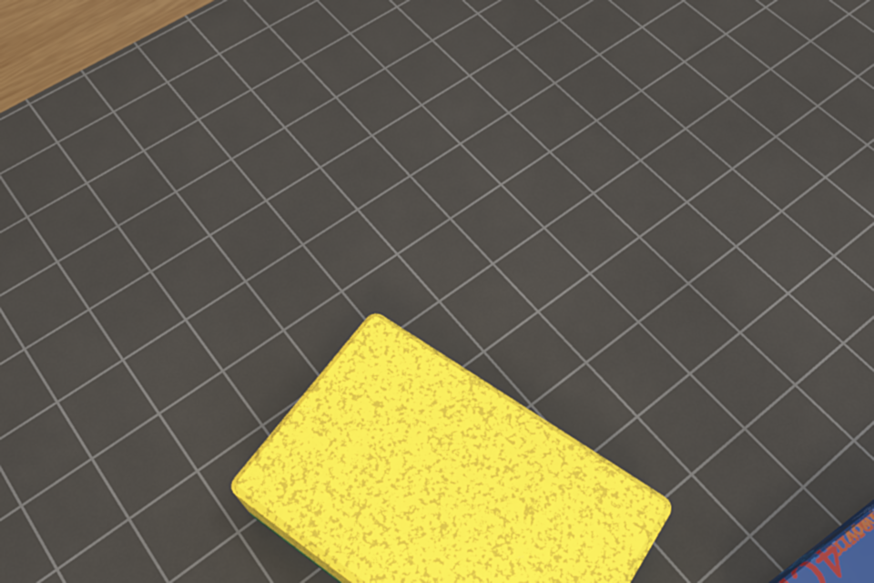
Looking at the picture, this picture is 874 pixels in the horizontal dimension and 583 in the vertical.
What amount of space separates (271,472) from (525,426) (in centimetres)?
7.2

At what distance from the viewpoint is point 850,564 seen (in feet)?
0.761

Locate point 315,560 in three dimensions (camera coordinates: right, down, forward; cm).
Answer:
(-3.4, 7.6, 24.7)

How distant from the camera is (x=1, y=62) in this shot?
121.8 centimetres

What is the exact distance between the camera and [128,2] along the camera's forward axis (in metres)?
1.271

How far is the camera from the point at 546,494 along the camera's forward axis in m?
0.239

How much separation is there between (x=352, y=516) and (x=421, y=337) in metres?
0.075

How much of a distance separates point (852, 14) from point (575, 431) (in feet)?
0.726

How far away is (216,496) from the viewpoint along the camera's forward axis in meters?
0.269

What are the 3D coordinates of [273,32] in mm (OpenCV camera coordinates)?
(-67, -107, 359)

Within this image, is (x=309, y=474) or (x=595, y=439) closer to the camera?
(x=309, y=474)

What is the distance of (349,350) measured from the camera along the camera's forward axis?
0.260 metres

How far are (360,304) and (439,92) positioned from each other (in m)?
0.098

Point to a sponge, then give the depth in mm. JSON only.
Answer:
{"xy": [440, 478], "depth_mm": 241}

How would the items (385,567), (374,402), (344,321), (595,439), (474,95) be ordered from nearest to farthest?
(385,567), (374,402), (595,439), (344,321), (474,95)

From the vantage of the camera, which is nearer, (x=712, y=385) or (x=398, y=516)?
(x=398, y=516)

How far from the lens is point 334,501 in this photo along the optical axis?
23.8 centimetres

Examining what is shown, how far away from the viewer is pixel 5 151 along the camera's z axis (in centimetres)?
33.1
